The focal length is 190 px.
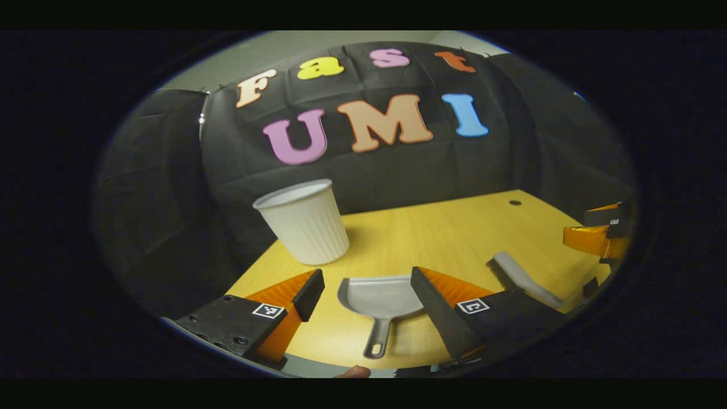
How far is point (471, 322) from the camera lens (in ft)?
0.186

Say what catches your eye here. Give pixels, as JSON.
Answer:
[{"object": "grey dustpan", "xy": [379, 296]}, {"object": "small grey broom", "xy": [522, 278]}, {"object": "wooden desk", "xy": [431, 233]}, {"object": "white ribbed bin", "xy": [304, 221]}]

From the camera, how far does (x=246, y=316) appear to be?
2.41 inches

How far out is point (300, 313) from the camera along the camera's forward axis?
0.323 feet

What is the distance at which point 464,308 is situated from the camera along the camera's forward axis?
0.071 meters
